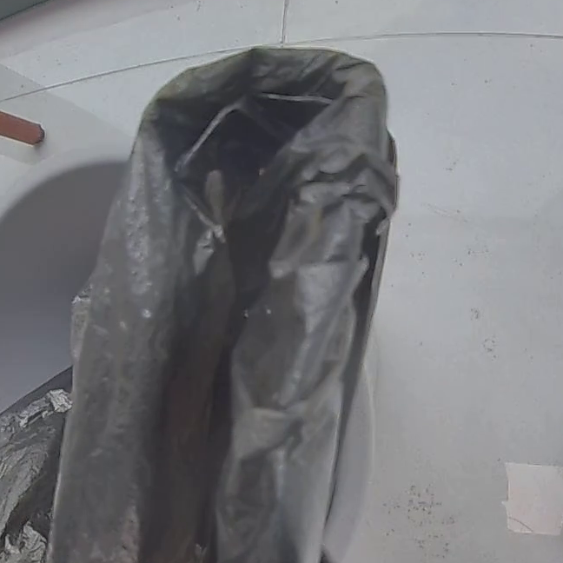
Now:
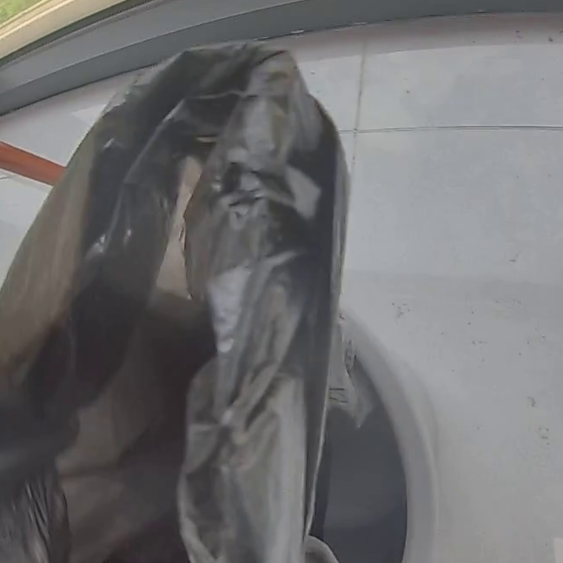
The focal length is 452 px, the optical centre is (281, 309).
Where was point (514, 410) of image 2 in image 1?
[459, 323]
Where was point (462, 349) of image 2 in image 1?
[402, 262]
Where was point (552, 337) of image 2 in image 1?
[494, 246]
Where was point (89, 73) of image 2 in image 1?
[5, 7]
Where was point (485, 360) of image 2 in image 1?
[426, 272]
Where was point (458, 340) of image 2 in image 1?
[397, 253]
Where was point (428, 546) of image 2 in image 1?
[379, 469]
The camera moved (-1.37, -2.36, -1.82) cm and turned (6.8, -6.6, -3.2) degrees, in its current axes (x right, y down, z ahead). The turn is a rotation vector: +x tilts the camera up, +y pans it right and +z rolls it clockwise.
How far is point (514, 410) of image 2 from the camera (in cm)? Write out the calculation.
Same point in image 1: (459, 323)
Lens distortion: too large to triangulate
Estimated depth ≈ 35.0 cm
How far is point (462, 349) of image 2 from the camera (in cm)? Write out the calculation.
Same point in image 1: (402, 262)
Lens distortion: too large to triangulate
Estimated depth ≈ 37.5 cm
